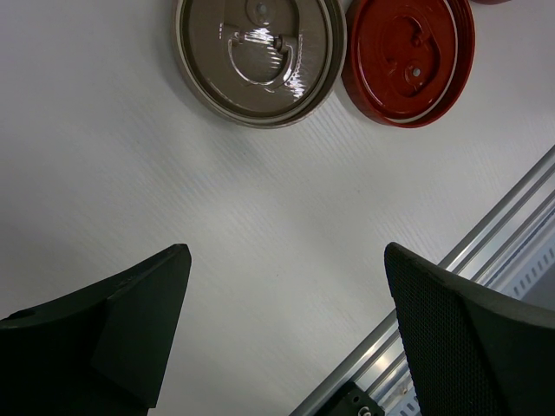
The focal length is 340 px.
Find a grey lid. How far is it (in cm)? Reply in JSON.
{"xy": [261, 60], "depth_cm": 22.7}
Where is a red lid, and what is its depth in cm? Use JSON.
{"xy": [411, 47], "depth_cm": 26.7}
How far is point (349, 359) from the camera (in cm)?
33.4
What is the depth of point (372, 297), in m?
0.325
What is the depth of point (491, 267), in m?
0.378
